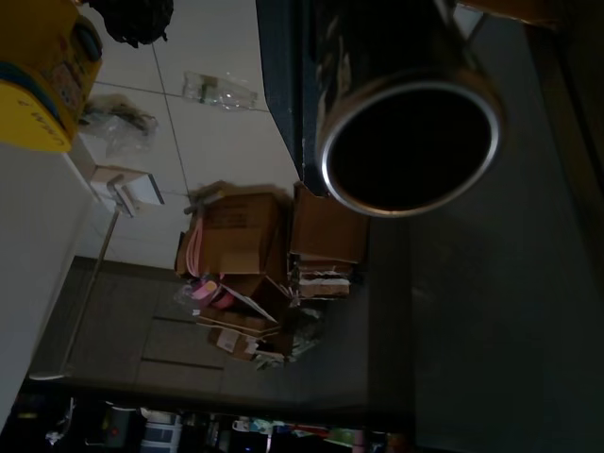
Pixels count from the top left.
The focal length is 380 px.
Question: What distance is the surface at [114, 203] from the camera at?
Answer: The depth is 145.1 cm.

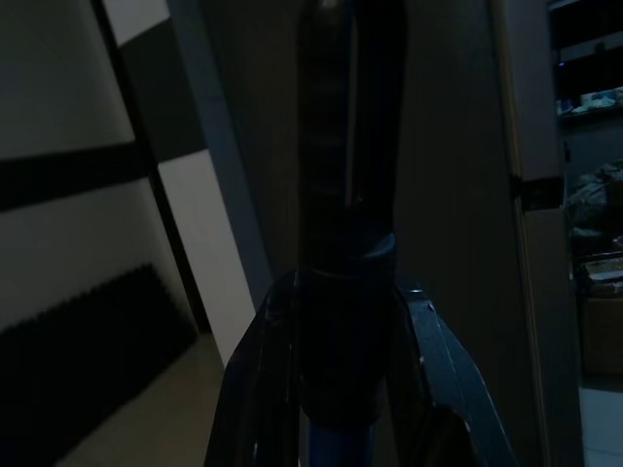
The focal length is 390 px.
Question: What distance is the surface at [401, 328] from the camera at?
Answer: The depth is 7.7 cm.

